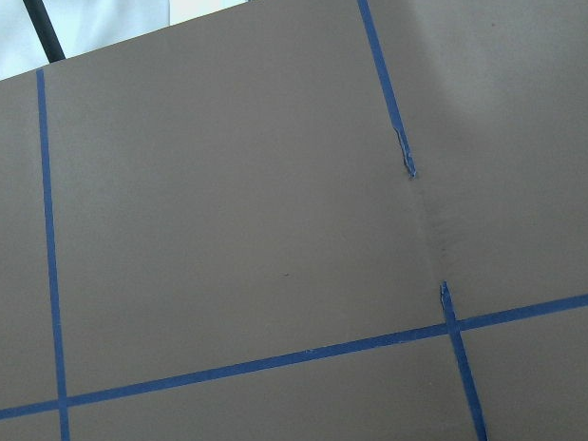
The z-distance from the camera to point column 190, row 354 is 45 centimeters.
Point column 54, row 290 sits 49 centimeters from the camera.
How much farther point column 10, row 208 is than point column 577, row 72 from the camera: 9 centimeters.
Looking through the camera, point column 291, row 270 is about 44 centimeters away.
The distance between the lens and point column 72, row 350 is 47 centimeters.
The estimated depth of point column 527, row 151 from the camera is 42 centimeters.
